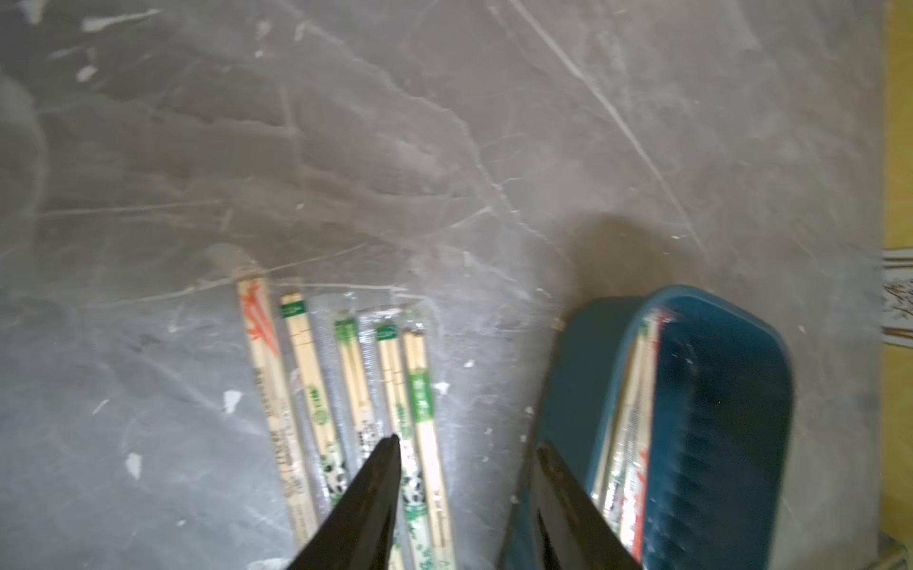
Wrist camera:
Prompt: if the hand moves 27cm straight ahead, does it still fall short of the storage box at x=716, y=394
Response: No

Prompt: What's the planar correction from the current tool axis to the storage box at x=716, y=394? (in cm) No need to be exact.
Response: 20 to the right, 10 down

